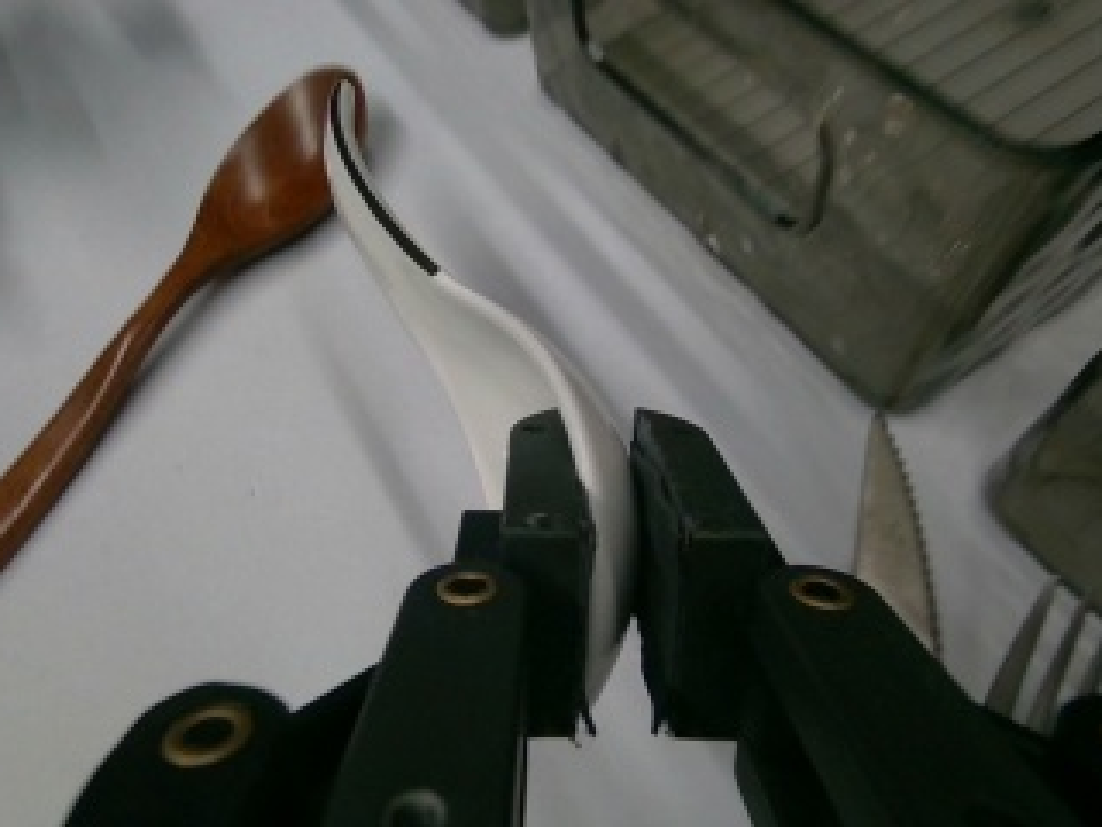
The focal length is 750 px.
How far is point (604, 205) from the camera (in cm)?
20.7
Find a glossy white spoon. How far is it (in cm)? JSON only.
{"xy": [507, 377], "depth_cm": 11.9}
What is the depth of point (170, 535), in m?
0.179
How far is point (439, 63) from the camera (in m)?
0.246
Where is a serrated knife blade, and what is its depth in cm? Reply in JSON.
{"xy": [893, 570], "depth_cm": 14.9}
